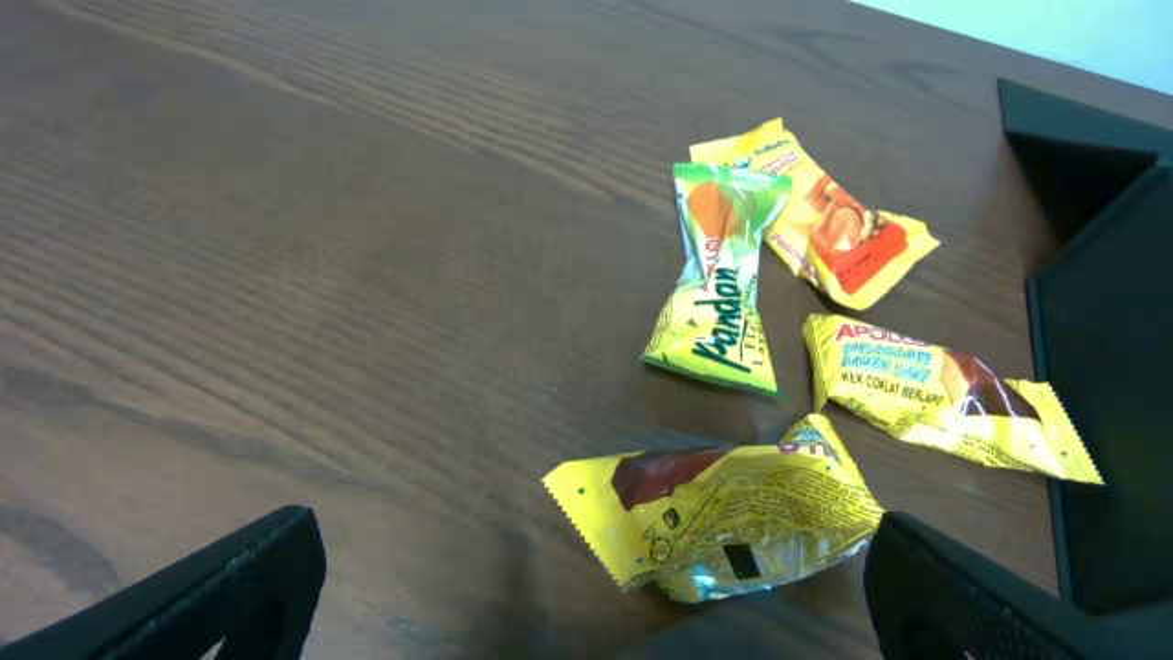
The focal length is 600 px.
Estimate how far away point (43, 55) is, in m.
0.325
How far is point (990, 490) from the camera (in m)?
0.237
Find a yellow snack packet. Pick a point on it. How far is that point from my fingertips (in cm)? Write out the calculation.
Where the fingertips would meet: pixel (584, 540), depth: about 9.5 cm
Yellow snack packet: pixel (723, 521), depth: about 18.2 cm
Ahead = object depth - fingertip depth = 18.2 - 9.5 = 8.7 cm
Right of the fingertips: about 4.1 cm
Down from the fingertips: about 2.5 cm
Total distance = sqrt(ahead^2 + right^2 + down^2) = sqrt(8.7^2 + 4.1^2 + 2.5^2) = 9.9 cm
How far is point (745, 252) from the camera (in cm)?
26.2
